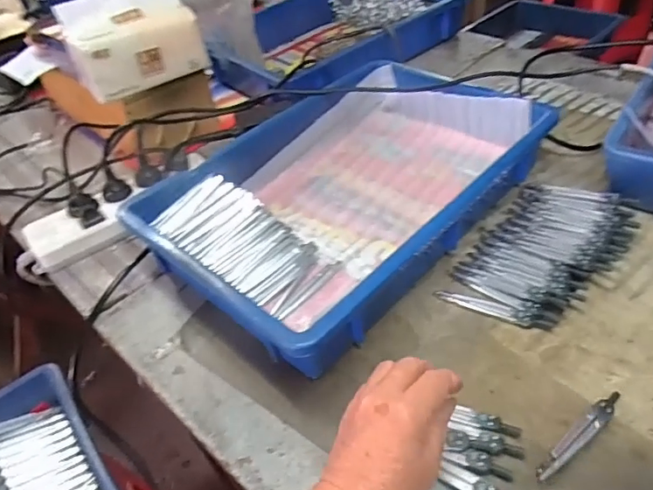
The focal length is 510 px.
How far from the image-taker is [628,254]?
496mm

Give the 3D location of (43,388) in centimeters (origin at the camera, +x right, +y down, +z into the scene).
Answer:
(-32.4, 16.4, 60.2)

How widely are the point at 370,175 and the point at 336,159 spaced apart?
6.1cm

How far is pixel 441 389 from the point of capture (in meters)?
0.319

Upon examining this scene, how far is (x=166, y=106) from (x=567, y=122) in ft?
1.792

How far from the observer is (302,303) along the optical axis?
1.638ft

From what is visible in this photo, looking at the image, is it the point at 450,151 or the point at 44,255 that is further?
the point at 450,151

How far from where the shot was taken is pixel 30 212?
2.206 feet

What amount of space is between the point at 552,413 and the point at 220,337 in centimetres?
30.0

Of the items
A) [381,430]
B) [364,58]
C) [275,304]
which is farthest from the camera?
[364,58]

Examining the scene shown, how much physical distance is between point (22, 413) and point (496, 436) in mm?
545

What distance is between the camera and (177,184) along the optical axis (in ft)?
1.837

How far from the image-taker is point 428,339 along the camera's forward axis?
45.5 cm

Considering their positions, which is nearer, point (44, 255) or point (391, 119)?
point (44, 255)

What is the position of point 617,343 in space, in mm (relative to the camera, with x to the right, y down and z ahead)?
(255, 86, 427)

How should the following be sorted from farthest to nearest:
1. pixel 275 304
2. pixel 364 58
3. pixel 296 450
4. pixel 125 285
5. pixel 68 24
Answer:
pixel 364 58 → pixel 68 24 → pixel 125 285 → pixel 275 304 → pixel 296 450

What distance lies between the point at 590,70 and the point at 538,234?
40.1 cm

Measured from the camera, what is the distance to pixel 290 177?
2.142 feet

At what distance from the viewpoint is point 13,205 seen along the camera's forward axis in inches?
26.97

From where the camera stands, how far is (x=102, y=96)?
64.5 centimetres

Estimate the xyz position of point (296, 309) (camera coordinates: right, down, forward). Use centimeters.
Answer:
(-2.8, 6.2, 49.2)

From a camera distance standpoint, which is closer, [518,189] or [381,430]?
[381,430]

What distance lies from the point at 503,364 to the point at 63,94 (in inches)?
31.32
